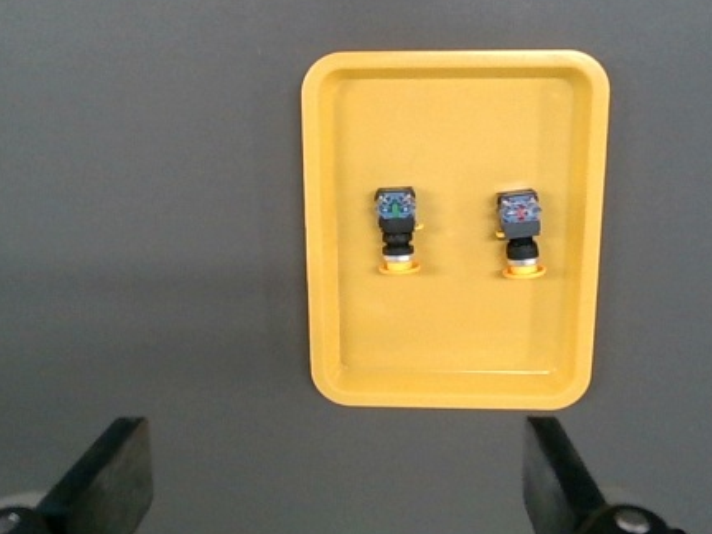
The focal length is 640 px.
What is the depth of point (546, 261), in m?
0.600
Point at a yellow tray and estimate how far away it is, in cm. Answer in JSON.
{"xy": [459, 126], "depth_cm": 58.1}
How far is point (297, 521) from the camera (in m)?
0.682
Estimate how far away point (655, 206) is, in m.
0.585
